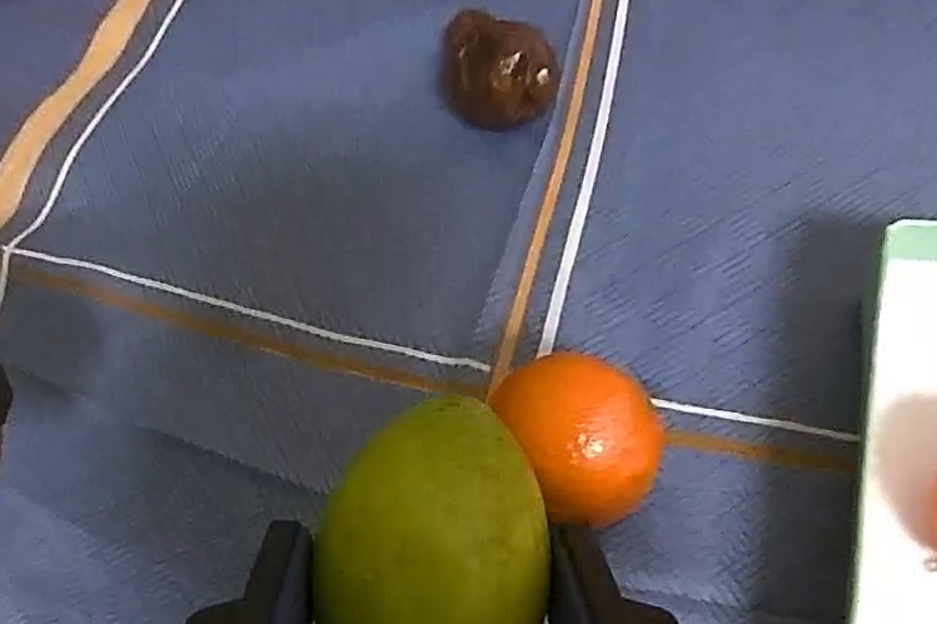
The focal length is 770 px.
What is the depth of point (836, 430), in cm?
15.7
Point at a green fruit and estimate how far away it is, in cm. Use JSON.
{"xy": [435, 538], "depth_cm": 10.1}
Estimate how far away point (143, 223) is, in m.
0.244
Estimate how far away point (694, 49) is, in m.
0.220
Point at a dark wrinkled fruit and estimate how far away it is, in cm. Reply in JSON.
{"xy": [498, 70], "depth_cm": 20.4}
